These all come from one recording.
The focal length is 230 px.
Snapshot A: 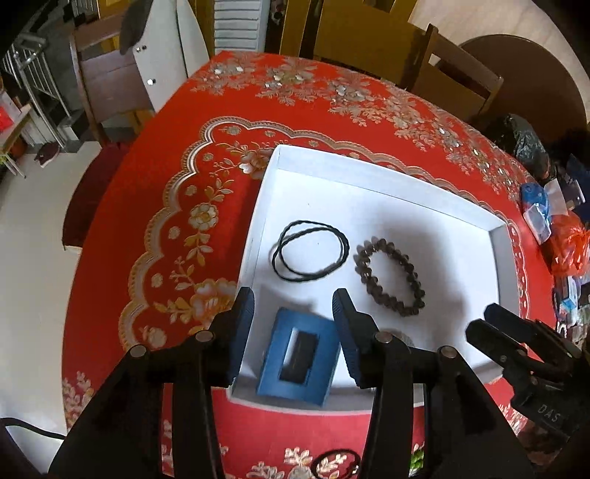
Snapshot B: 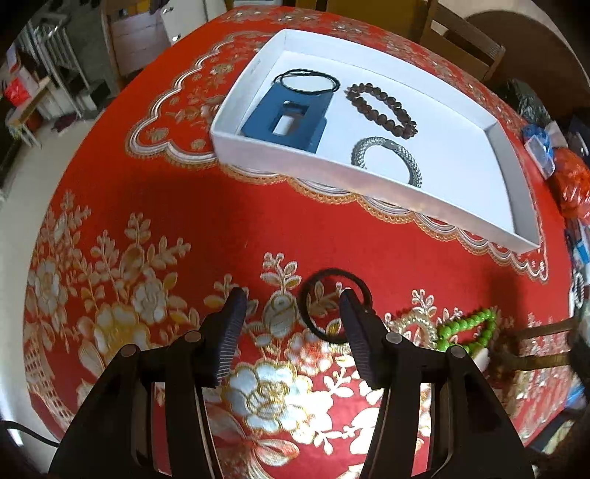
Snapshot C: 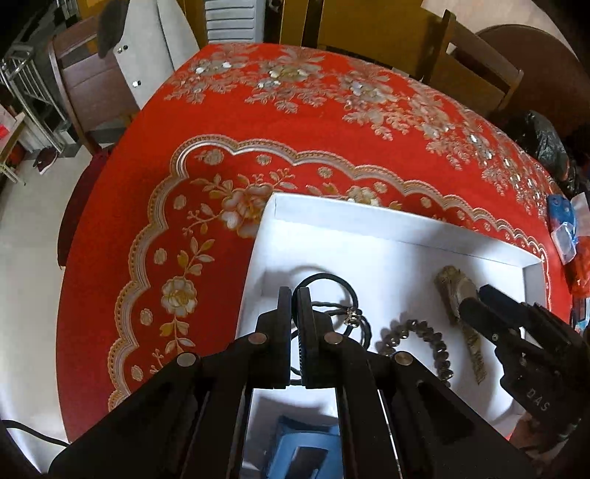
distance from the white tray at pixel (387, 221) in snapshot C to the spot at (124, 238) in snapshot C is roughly 20 centimetres
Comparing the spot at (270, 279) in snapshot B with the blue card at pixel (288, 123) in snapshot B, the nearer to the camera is the spot at (270, 279) in snapshot B.
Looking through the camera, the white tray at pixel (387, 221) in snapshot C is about 15 centimetres away.
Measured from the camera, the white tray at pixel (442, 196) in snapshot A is 22 centimetres away.
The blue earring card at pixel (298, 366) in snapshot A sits 14 centimetres from the camera.
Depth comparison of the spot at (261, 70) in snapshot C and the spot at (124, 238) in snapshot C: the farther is the spot at (261, 70) in snapshot C.
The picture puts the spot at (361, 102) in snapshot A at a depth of 30 centimetres.
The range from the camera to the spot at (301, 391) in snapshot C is 12 centimetres.
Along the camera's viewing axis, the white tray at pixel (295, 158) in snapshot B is 13 centimetres out.
